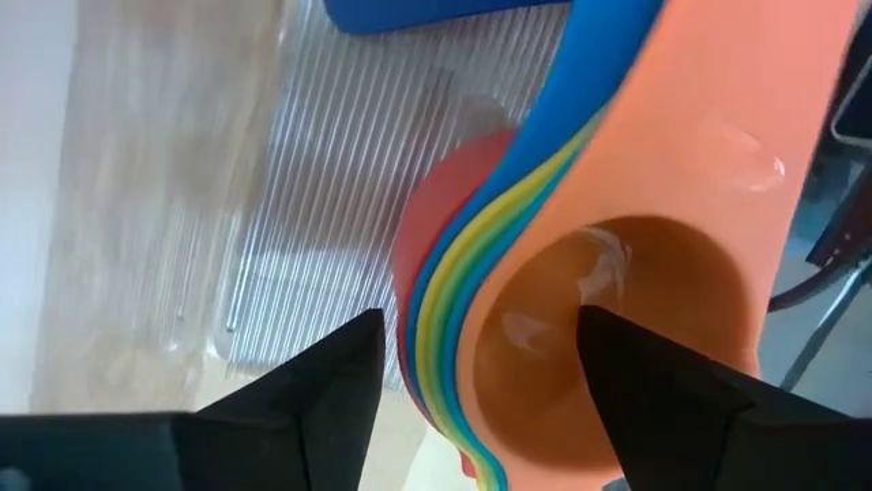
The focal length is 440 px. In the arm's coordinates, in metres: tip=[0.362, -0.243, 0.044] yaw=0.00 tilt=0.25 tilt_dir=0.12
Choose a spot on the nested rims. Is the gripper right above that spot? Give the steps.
Nested rims: pixel (442, 321)
Where the gripper would land: (433, 258)
Offset right in the picture ≈ -0.015 m, ignoring height (the point only appears right of the landing spot because of the viewpoint)
Offset up in the picture ≈ 0.015 m, ignoring height (the point only appears below the landing spot because of the viewpoint)
Picture right, in the arm's axes = (cos(yaw), sin(yaw)) = (cos(0.00), sin(0.00)) = (1.000, 0.000)
Picture up, in the arm's axes = (-sin(yaw), cos(yaw)) = (0.000, 1.000)
Move = offset right × picture right + offset up × picture up = -0.015 × (1.000, 0.000) + 0.015 × (0.000, 1.000) = (-0.015, 0.015) m
Target = tip + move = (0.362, -0.243) + (-0.015, 0.015) = (0.347, -0.228) m
Length of the move = √((-0.015)² + 0.015²) = 0.021 m
Lined up (within 0.02 m)? 0.021 ≥ 0.02, so no
